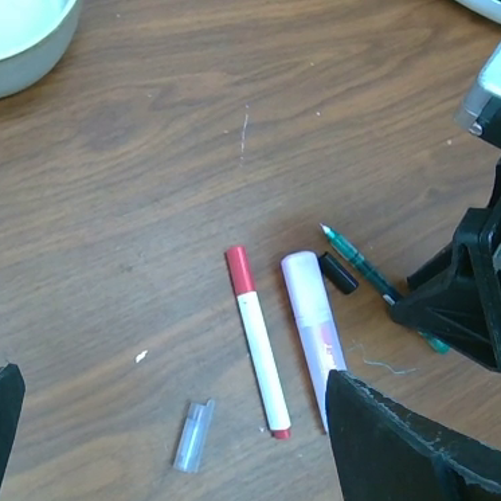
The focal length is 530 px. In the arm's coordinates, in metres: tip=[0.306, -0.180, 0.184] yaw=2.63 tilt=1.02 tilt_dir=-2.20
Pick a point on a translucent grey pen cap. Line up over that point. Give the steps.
Translucent grey pen cap: pixel (187, 461)
Going straight down, the gripper lands at: (128, 382)
Error right in the picture ~ 0.035 m
Error up in the picture ~ -0.046 m
Picture right, in the arm's axes = (cos(yaw), sin(yaw)) = (cos(2.63), sin(2.63)) = (-0.872, 0.490)
Picture up, in the arm's axes = (-sin(yaw), cos(yaw)) = (-0.490, -0.872)
Move = error right * picture right + error up * picture up = 0.035 * (-0.872, 0.490) + (-0.046) * (-0.490, -0.872) = (-0.008, 0.057) m
New position = tip + move = (0.306, -0.180) + (-0.008, 0.057) = (0.298, -0.123) m
Distance to move = sqrt((-0.008)**2 + 0.057**2) = 0.058 m
Lined up before the move (within 0.02 m)? 0.058 >= 0.02, so no
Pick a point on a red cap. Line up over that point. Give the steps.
Red cap: pixel (238, 262)
Going straight down, the gripper lands at: (128, 382)
Error right in the picture ~ 0.066 m
Error up in the picture ~ 0.074 m
Picture right, in the arm's axes = (cos(yaw), sin(yaw)) = (cos(2.63), sin(2.63)) = (-0.872, 0.490)
Picture up, in the arm's axes = (-sin(yaw), cos(yaw)) = (-0.490, -0.872)
Move = error right * picture right + error up * picture up = 0.066 * (-0.872, 0.490) + 0.074 * (-0.490, -0.872) = (-0.094, -0.032) m
New position = tip + move = (0.306, -0.180) + (-0.094, -0.032) = (0.212, -0.212) m
Distance to move = sqrt((-0.094)**2 + (-0.032)**2) = 0.099 m
Lined up before the move (within 0.02 m)? 0.099 >= 0.02, so no
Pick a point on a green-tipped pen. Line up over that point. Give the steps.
Green-tipped pen: pixel (343, 246)
Going straight down, the gripper lands at: (128, 382)
Error right in the picture ~ 0.136 m
Error up in the picture ~ 0.088 m
Picture right, in the arm's axes = (cos(yaw), sin(yaw)) = (cos(2.63), sin(2.63)) = (-0.872, 0.490)
Picture up, in the arm's axes = (-sin(yaw), cos(yaw)) = (-0.490, -0.872)
Move = error right * picture right + error up * picture up = 0.136 * (-0.872, 0.490) + 0.088 * (-0.490, -0.872) = (-0.162, -0.010) m
New position = tip + move = (0.306, -0.180) + (-0.162, -0.010) = (0.144, -0.190) m
Distance to move = sqrt((-0.162)**2 + (-0.010)**2) = 0.162 m
Lined up before the move (within 0.02 m)? 0.162 >= 0.02, so no
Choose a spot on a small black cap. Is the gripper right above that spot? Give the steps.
Small black cap: pixel (333, 270)
Going straight down, the gripper lands at: (128, 382)
Error right in the picture ~ 0.131 m
Error up in the picture ~ 0.073 m
Picture right, in the arm's axes = (cos(yaw), sin(yaw)) = (cos(2.63), sin(2.63)) = (-0.872, 0.490)
Picture up, in the arm's axes = (-sin(yaw), cos(yaw)) = (-0.490, -0.872)
Move = error right * picture right + error up * picture up = 0.131 * (-0.872, 0.490) + 0.073 * (-0.490, -0.872) = (-0.150, 0.001) m
New position = tip + move = (0.306, -0.180) + (-0.150, 0.001) = (0.156, -0.179) m
Distance to move = sqrt((-0.150)**2 + 0.001**2) = 0.150 m
Lined up (within 0.02 m)? 0.150 >= 0.02, so no
